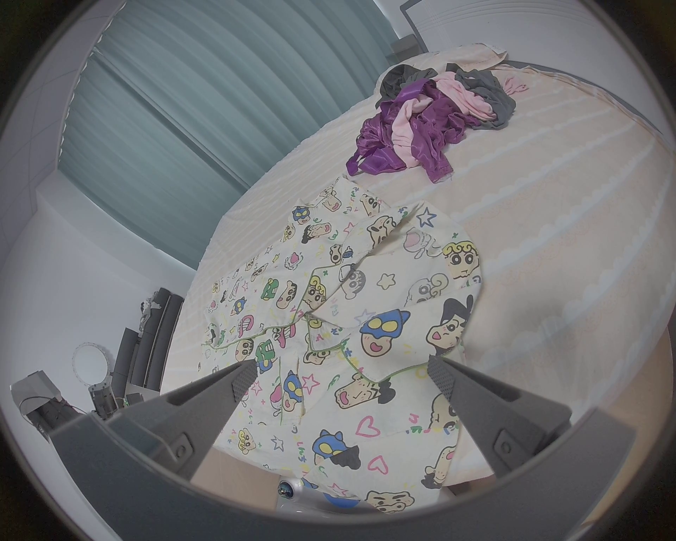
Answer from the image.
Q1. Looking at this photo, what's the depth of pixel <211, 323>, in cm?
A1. I'd say 41.0 cm.

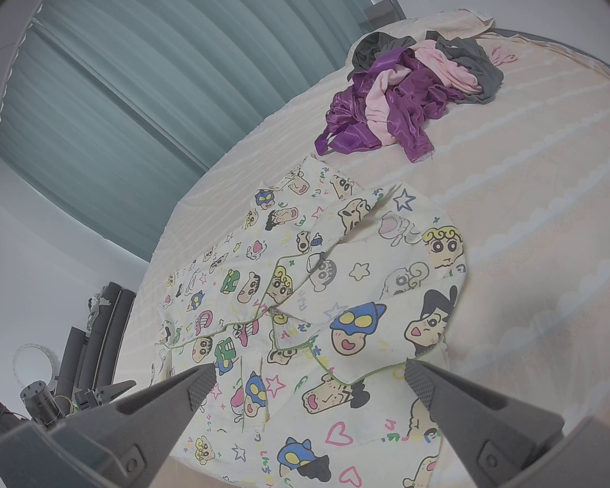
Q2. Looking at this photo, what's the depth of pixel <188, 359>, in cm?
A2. I'd say 27.8 cm.

